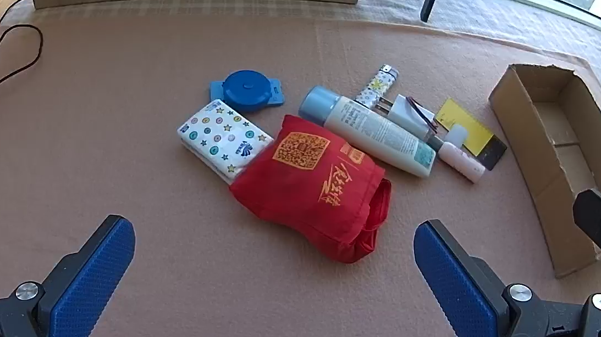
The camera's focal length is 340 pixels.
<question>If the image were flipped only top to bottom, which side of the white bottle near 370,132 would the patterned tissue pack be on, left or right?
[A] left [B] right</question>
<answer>[A] left</answer>
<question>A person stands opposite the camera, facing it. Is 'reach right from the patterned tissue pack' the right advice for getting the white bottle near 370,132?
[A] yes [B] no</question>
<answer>[B] no</answer>
